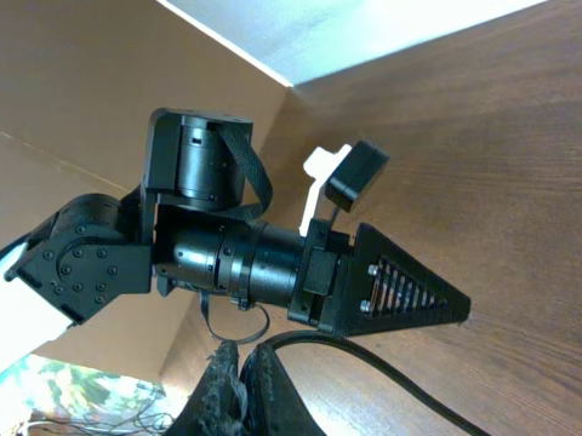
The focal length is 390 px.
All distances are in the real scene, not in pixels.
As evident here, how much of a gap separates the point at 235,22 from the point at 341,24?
257 millimetres

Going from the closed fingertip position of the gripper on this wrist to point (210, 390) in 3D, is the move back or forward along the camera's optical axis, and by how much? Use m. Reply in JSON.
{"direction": "back", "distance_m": 0.028}

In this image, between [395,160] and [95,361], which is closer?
[395,160]

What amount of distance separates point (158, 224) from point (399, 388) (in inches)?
12.69

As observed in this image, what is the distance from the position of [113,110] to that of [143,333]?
0.519 m

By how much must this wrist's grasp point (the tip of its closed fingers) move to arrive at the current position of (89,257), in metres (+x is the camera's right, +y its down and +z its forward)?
(-0.109, -0.011, 0.126)

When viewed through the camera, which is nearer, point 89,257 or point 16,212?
point 89,257

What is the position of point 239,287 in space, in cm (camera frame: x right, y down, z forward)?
(-3.4, 4.5, 25.4)

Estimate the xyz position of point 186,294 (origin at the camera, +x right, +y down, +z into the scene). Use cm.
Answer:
(-26.1, 19.1, 95.5)

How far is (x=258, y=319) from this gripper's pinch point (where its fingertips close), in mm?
619

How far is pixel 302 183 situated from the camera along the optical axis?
768 mm

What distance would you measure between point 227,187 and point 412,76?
49.3 centimetres

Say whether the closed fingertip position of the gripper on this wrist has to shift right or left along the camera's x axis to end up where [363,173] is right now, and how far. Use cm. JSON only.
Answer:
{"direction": "right", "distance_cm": 5.8}

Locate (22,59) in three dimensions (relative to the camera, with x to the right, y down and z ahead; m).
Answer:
(-0.528, -0.312, 0.719)

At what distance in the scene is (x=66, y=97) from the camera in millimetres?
763

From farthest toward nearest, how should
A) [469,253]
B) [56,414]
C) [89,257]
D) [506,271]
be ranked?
[56,414] > [469,253] > [506,271] > [89,257]

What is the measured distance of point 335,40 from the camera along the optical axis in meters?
0.754

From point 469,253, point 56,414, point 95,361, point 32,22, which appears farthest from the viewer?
point 56,414

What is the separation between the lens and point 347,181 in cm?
27.2

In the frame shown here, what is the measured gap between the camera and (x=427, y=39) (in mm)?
648

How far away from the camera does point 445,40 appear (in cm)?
61.0

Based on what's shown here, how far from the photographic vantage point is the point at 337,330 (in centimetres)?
22.0

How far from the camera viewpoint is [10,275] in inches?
8.38

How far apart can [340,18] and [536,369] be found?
0.596 meters

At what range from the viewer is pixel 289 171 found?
0.831 m

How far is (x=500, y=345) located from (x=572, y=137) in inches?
8.36

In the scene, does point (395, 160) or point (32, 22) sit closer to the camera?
point (395, 160)
